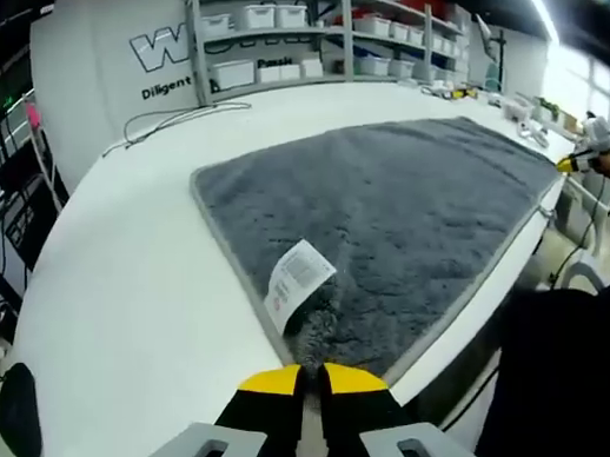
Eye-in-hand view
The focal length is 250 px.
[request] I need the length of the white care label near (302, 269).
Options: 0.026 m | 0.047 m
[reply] 0.047 m
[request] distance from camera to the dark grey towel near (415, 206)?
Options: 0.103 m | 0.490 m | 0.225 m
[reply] 0.225 m
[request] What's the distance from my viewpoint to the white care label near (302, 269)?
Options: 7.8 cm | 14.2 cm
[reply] 14.2 cm
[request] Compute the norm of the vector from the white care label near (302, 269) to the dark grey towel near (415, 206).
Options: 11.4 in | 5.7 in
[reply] 5.7 in
